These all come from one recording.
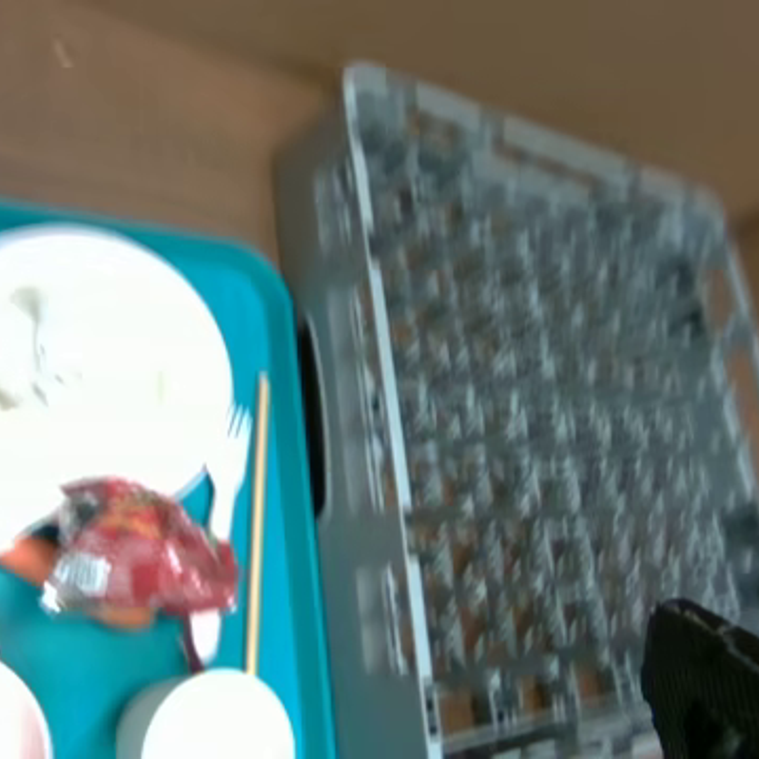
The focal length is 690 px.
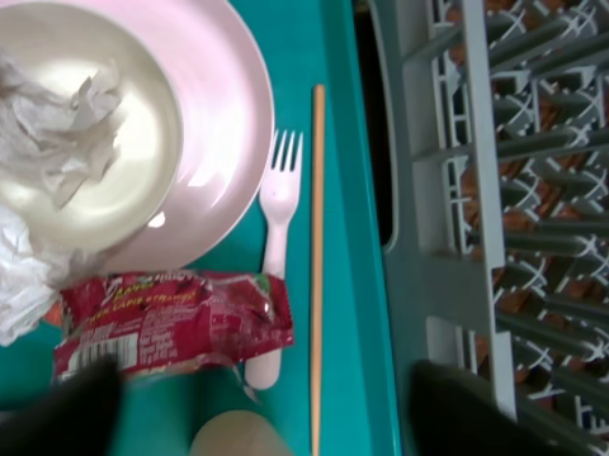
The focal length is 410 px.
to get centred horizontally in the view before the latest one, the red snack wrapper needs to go right.
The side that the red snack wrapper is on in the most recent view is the left.
